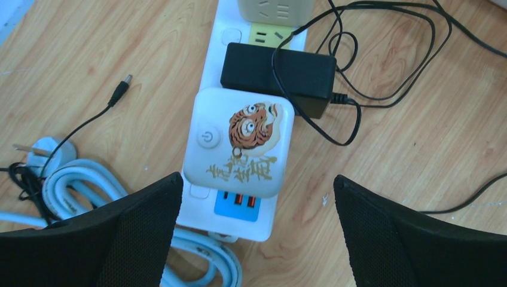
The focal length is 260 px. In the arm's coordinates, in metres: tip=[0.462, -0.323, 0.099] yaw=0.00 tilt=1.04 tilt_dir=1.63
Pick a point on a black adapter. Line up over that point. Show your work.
Black adapter: at (278, 75)
Where the gripper would land: (256, 178)
Offset right in the image ≈ 0.012 m
Offset up in the image ≈ 0.056 m
Image right, in the arm's axes = (cos(yaw), sin(yaw)) = (cos(0.00), sin(0.00)) = (1.000, 0.000)
Image up, in the arm's axes = (-sin(yaw), cos(yaw)) = (0.000, 1.000)
Move = offset right × image right + offset up × image up = 0.012 × (1.000, 0.000) + 0.056 × (0.000, 1.000) = (0.012, 0.056) m
New position = tip + move = (0.462, -0.323) + (0.012, 0.056) = (0.474, -0.267) m
Distance to move = √(0.012² + 0.056²) = 0.057 m
Lined up before the move (within 0.02 m)? 0.057 ≥ 0.02, so no
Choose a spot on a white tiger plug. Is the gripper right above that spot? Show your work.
White tiger plug: at (239, 140)
Where the gripper would land: (256, 178)
Offset right in the image ≈ -0.009 m
Offset up in the image ≈ 0.019 m
Image right, in the arm's axes = (cos(yaw), sin(yaw)) = (cos(0.00), sin(0.00)) = (1.000, 0.000)
Image up, in the arm's axes = (-sin(yaw), cos(yaw)) = (0.000, 1.000)
Move = offset right × image right + offset up × image up = -0.009 × (1.000, 0.000) + 0.019 × (0.000, 1.000) = (-0.009, 0.019) m
New position = tip + move = (0.462, -0.323) + (-0.009, 0.019) = (0.453, -0.304) m
Distance to move = √((-0.009)² + 0.019²) = 0.021 m
Lined up (within 0.02 m)? 0.021 ≥ 0.02, so no
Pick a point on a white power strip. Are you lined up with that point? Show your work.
White power strip: at (210, 66)
Where the gripper would land: (256, 178)
Offset right in the image ≈ -0.045 m
Offset up in the image ≈ 0.093 m
Image right, in the arm's axes = (cos(yaw), sin(yaw)) = (cos(0.00), sin(0.00)) = (1.000, 0.000)
Image up, in the arm's axes = (-sin(yaw), cos(yaw)) = (0.000, 1.000)
Move = offset right × image right + offset up × image up = -0.045 × (1.000, 0.000) + 0.093 × (0.000, 1.000) = (-0.045, 0.093) m
New position = tip + move = (0.462, -0.323) + (-0.045, 0.093) = (0.417, -0.230) m
Distance to move = √((-0.045)² + 0.093²) = 0.103 m
Lined up (within 0.02 m)? 0.103 ≥ 0.02, so no
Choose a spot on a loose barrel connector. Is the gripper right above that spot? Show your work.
Loose barrel connector: at (122, 89)
Where the gripper would land: (256, 178)
Offset right in the image ≈ -0.135 m
Offset up in the image ≈ 0.083 m
Image right, in the arm's axes = (cos(yaw), sin(yaw)) = (cos(0.00), sin(0.00)) = (1.000, 0.000)
Image up, in the arm's axes = (-sin(yaw), cos(yaw)) = (0.000, 1.000)
Move = offset right × image right + offset up × image up = -0.135 × (1.000, 0.000) + 0.083 × (0.000, 1.000) = (-0.135, 0.083) m
New position = tip + move = (0.462, -0.323) + (-0.135, 0.083) = (0.327, -0.240) m
Distance to move = √((-0.135)² + 0.083²) = 0.158 m
Lined up (within 0.02 m)? 0.158 ≥ 0.02, so no
